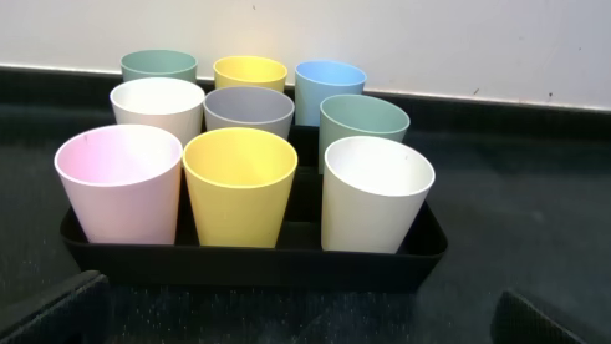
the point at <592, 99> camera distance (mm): 551
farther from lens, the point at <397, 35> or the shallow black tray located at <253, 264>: point at <397, 35>
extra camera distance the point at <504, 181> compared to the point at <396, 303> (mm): 173
